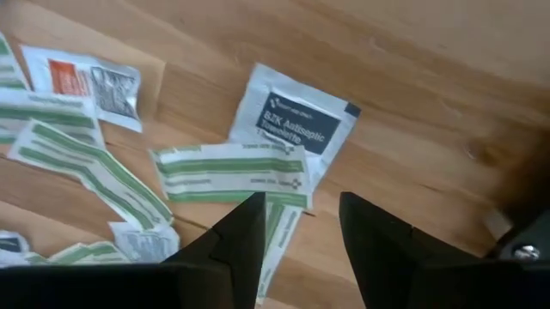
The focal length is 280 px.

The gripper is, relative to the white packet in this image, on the right.
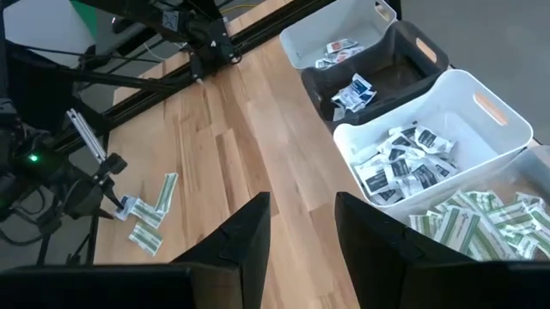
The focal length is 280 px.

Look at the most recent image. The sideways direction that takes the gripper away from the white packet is left.
